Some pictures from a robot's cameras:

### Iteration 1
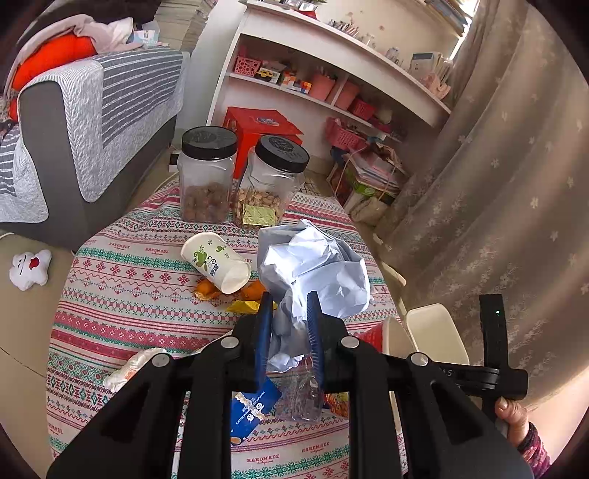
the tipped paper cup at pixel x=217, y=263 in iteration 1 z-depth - 275 mm

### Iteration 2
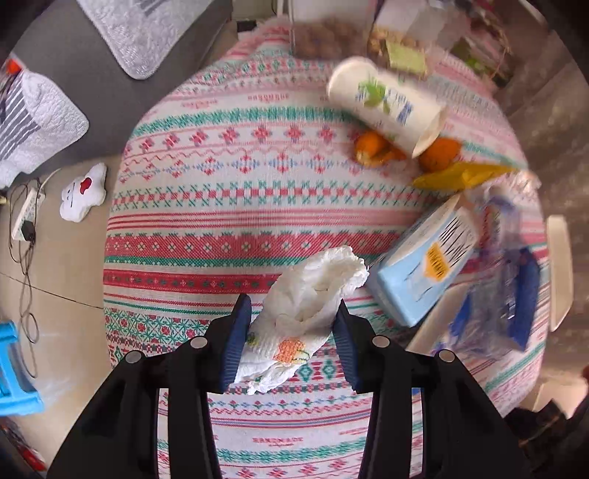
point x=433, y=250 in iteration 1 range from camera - 798 mm

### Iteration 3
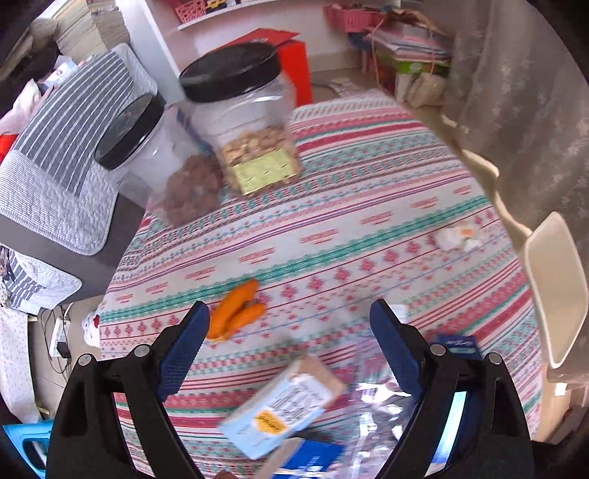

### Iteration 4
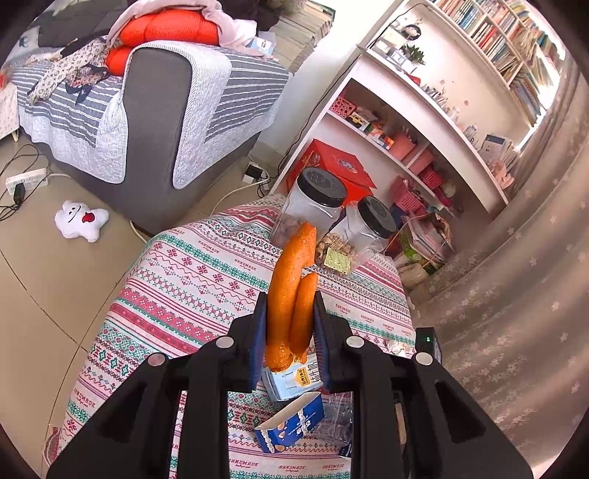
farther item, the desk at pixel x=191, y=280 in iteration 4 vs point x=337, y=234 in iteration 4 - Point x=337, y=234 in iteration 4
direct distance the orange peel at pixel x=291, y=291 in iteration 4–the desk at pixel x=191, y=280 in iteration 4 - 258 mm
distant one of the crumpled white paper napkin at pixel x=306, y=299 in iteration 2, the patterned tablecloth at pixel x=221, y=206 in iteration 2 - The patterned tablecloth
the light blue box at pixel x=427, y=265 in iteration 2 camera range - 130 mm
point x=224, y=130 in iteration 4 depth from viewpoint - 531 mm
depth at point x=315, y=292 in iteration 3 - 225 mm
